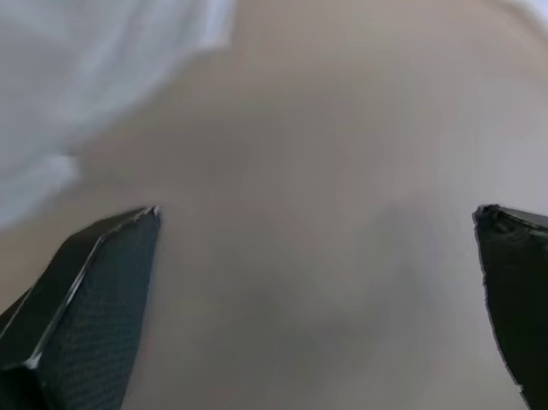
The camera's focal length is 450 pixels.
State how much farther from the camera pixel x=146, y=281 is than pixel x=80, y=296.
A. 0.5 inches
B. 1.0 inches
=> B. 1.0 inches
Let me know the depth of pixel x=91, y=324.
A. 2.7 inches
B. 5.9 inches
C. 12.9 inches
=> A. 2.7 inches
depth check: pixel x=509, y=374 vs pixel x=28, y=317, which is farther
A. pixel x=509, y=374
B. pixel x=28, y=317
=> A. pixel x=509, y=374
How long would a straight line from pixel x=91, y=324 to pixel x=77, y=260 be? Give it in inches.
=> 0.4 inches
